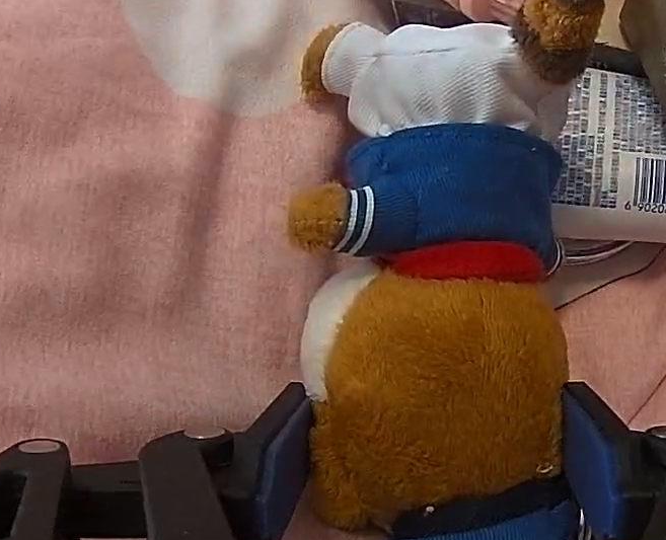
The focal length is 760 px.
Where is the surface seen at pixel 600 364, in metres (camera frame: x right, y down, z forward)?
(0.069, 0.025, 0.189)

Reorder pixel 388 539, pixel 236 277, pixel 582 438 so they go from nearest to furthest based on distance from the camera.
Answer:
pixel 582 438, pixel 388 539, pixel 236 277

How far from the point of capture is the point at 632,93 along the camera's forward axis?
184 mm

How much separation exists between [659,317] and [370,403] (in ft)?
0.30

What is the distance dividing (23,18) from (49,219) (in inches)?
2.09

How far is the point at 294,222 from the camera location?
0.502 feet

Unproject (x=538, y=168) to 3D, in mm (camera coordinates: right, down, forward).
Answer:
(43, -21, 155)

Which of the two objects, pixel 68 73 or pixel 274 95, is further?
pixel 274 95

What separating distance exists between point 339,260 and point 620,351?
79 millimetres

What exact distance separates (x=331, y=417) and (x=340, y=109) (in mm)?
80

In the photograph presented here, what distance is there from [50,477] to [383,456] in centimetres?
7.0

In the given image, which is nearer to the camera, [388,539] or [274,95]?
[388,539]

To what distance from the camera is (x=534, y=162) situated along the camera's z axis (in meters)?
0.15

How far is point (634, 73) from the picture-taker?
0.19 metres

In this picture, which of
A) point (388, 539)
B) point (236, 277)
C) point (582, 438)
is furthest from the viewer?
point (236, 277)

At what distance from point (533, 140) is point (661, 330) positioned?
0.07m

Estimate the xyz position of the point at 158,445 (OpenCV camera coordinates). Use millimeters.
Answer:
(-24, 24, 101)

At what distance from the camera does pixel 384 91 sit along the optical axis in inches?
6.30

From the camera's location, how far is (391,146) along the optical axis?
0.15 meters

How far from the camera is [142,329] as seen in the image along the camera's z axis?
155 millimetres

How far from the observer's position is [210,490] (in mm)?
89

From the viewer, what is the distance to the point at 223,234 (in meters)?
0.17

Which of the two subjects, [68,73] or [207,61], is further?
[207,61]
